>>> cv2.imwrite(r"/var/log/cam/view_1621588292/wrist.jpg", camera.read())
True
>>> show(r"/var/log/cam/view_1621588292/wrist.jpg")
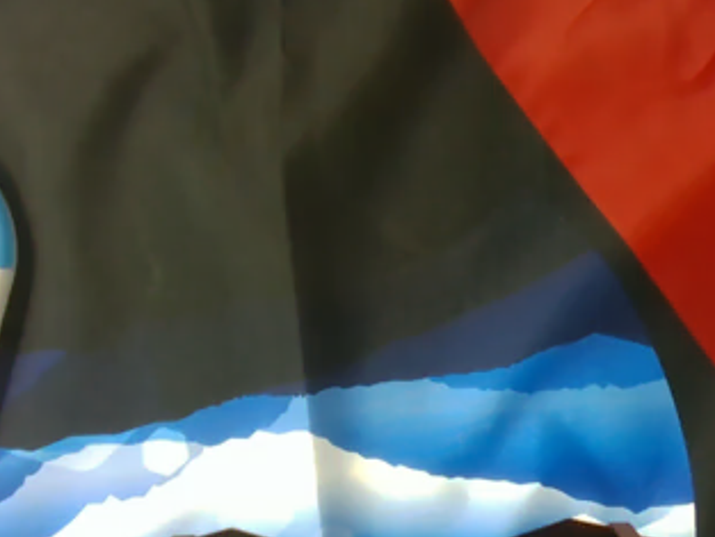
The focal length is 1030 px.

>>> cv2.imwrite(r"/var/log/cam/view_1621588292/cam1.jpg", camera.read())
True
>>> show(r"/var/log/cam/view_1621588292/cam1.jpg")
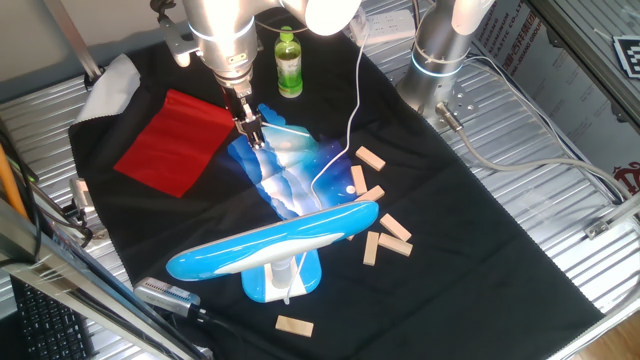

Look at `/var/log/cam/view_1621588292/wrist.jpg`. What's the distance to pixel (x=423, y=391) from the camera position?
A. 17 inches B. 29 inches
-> A
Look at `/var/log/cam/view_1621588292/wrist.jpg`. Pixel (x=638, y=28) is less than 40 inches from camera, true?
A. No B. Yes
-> B
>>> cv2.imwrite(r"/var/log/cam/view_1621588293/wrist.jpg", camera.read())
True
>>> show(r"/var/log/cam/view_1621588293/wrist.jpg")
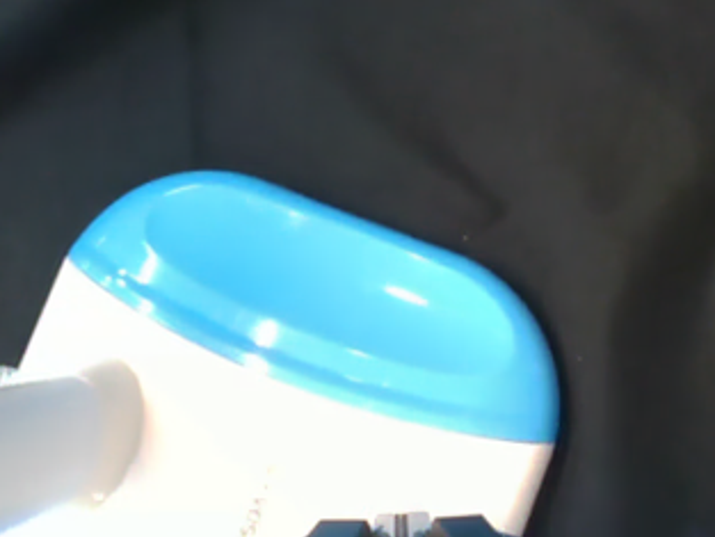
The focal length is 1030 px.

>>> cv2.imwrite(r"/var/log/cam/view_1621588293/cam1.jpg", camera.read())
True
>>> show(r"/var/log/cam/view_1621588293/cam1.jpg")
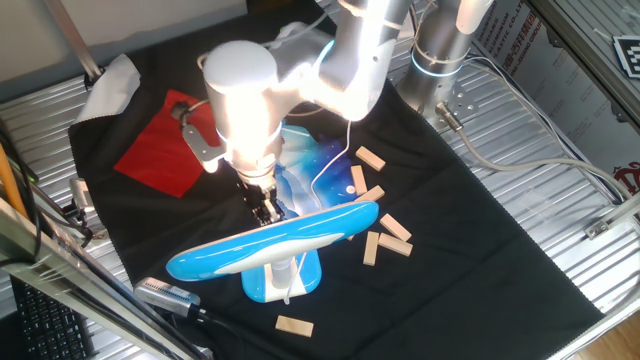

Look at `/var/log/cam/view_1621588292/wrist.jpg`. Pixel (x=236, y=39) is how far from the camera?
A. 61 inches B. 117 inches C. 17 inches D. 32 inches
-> C
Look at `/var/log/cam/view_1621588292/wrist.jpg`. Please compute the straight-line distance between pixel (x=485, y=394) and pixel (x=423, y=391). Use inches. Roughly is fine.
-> 1 inch.
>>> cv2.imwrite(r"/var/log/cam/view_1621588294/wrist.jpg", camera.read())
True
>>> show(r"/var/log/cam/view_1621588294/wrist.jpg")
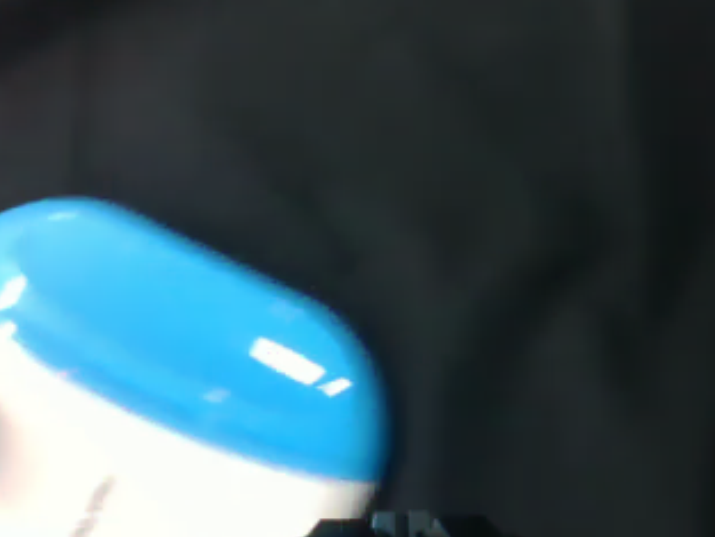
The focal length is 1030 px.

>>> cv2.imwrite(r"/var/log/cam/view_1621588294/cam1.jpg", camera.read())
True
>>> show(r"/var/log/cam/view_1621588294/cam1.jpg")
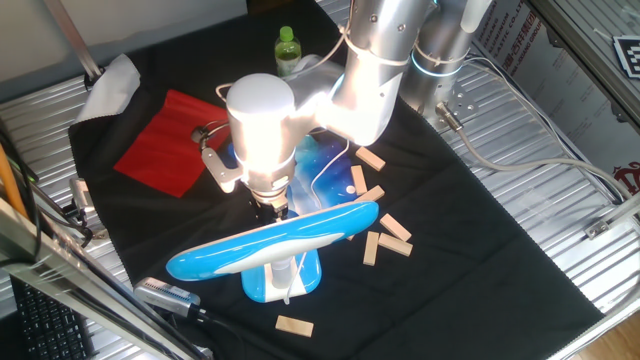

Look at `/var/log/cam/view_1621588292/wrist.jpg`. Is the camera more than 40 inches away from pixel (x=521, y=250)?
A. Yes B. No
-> B
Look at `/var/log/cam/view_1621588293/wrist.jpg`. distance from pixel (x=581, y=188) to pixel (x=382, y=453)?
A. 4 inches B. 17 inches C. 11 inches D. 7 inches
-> A
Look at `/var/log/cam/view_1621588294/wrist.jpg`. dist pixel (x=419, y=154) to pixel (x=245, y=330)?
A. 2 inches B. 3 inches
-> B
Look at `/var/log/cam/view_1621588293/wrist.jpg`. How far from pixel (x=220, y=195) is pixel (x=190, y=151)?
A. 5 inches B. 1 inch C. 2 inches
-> B
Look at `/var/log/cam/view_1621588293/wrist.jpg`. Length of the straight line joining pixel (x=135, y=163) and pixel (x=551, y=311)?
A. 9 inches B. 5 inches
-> B
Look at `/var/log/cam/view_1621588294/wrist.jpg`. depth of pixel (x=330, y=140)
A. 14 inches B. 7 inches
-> A
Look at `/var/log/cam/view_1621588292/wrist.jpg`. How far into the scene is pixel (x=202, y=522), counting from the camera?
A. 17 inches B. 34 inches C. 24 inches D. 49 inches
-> A
